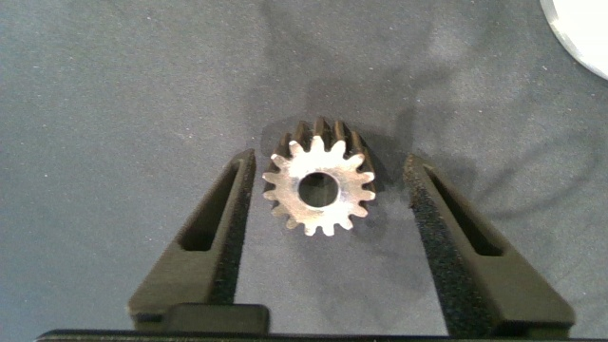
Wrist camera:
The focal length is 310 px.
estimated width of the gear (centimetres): 4.0
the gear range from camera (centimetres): 12.7
